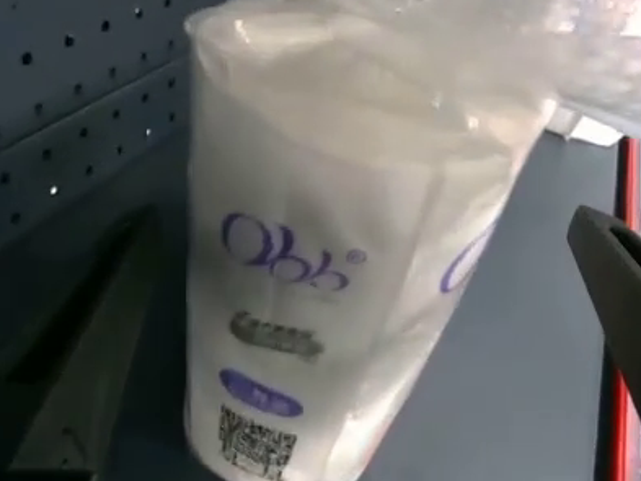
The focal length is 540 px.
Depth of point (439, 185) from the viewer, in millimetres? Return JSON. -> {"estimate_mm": 94}
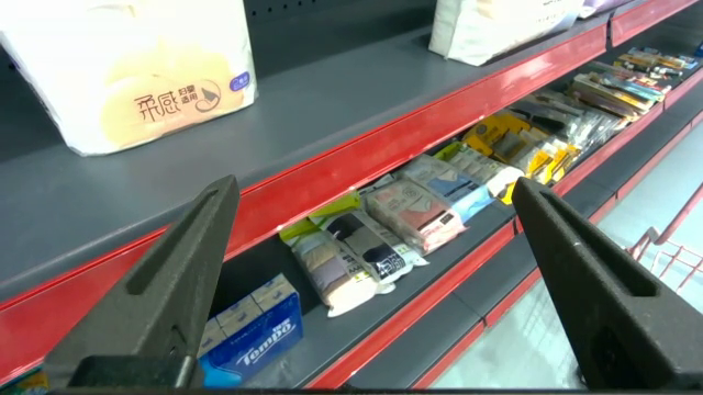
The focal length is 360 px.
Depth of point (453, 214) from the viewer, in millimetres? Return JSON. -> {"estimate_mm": 749}
